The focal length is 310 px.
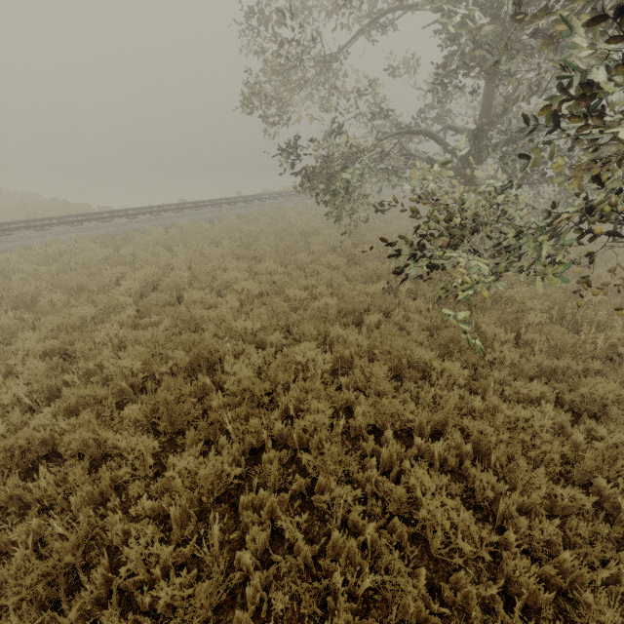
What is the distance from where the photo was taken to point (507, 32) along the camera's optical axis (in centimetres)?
596

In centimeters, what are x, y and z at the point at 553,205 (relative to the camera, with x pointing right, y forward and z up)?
(381, 493, 169)

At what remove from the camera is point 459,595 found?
2.79 meters

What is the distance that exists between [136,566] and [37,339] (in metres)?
5.39

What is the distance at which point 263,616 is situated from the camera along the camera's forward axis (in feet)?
8.89

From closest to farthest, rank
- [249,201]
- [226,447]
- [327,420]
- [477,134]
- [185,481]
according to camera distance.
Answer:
[185,481] < [226,447] < [327,420] < [477,134] < [249,201]

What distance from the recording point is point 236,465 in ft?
13.4

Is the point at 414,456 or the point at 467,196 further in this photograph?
the point at 467,196

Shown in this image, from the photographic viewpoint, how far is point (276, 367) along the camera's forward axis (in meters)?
5.14

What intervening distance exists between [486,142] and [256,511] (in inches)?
401

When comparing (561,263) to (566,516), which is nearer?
(566,516)

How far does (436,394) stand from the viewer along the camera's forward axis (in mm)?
5367

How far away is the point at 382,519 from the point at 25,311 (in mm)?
9014

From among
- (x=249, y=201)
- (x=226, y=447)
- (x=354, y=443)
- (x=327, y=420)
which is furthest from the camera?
(x=249, y=201)

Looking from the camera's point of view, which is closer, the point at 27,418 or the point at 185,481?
the point at 185,481

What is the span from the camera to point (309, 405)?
4883 mm

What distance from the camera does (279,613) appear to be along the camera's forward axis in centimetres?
281

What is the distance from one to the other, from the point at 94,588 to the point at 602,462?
5.73 m

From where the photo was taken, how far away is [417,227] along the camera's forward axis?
4758 mm

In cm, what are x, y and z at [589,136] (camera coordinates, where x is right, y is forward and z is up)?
(239, 269, 151)

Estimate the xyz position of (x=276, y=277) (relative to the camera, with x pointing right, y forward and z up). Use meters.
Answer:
(-1.03, 9.06, 1.01)

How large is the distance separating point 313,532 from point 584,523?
3071mm
